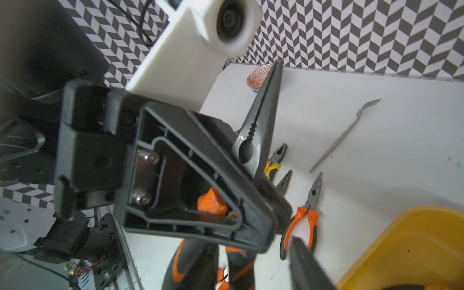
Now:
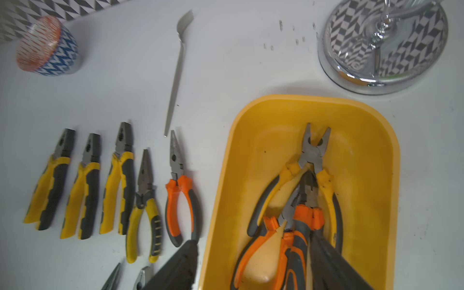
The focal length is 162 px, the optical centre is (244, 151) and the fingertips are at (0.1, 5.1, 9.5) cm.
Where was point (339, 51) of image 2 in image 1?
out of view
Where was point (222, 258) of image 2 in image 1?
out of view
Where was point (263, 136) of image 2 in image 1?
[413, 235]
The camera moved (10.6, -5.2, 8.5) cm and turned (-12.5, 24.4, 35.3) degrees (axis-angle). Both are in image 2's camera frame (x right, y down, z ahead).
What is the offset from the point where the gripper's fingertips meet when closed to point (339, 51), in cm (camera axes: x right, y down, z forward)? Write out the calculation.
In image 1: out of view, so can't triangulate
Depth by eye ≈ 22.4 cm
Right of the camera ≈ 13.1 cm
Down from the camera ≈ -13.0 cm
From the fingertips = (right, down, depth) - fingertips = (13.1, -13.0, 22.4) - (0.1, 5.1, 9.5) = (13.0, -18.1, 12.9) cm
If I closed now, would that point be between the fingertips? no
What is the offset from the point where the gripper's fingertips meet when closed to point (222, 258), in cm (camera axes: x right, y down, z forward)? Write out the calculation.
In image 1: out of view, so can't triangulate
Depth by eye ≈ 18.9 cm
Right of the camera ≈ -2.6 cm
Down from the camera ≈ 11.7 cm
From the fingertips = (right, down, depth) - fingertips = (-2.6, 11.7, 18.9) - (0.1, 5.1, 9.5) = (-2.7, 6.6, 9.4) cm
If I closed now, would that point be between the fingertips? no
